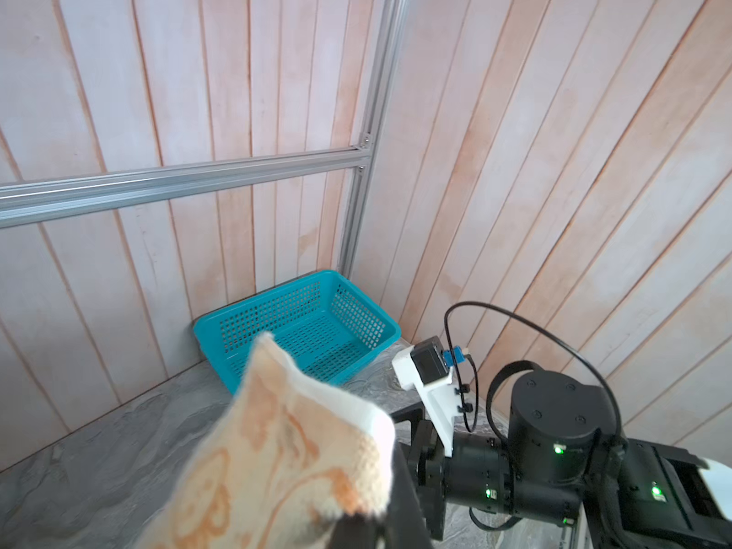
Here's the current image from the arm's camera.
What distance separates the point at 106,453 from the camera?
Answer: 49.4 cm.
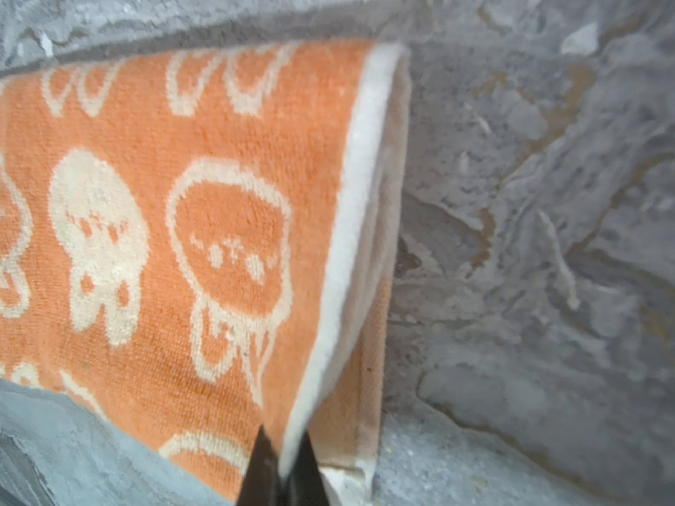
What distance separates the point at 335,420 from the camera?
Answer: 11.0 cm.
